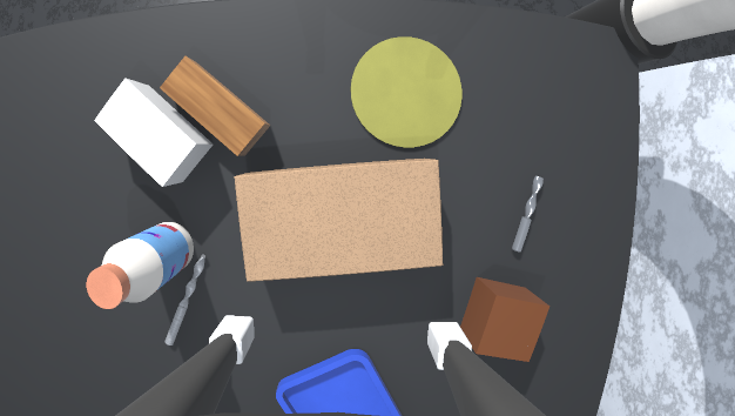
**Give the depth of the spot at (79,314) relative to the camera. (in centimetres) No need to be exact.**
It's roughly 40 centimetres from the lens.

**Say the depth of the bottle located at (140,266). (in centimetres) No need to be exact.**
29 centimetres from the camera.

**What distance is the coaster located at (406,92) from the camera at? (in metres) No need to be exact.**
0.39 metres from the camera.

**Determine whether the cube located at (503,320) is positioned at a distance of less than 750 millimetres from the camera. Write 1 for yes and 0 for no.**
1

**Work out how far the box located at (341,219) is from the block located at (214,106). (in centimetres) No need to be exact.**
14 centimetres

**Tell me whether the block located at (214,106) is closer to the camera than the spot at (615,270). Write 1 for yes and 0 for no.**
1

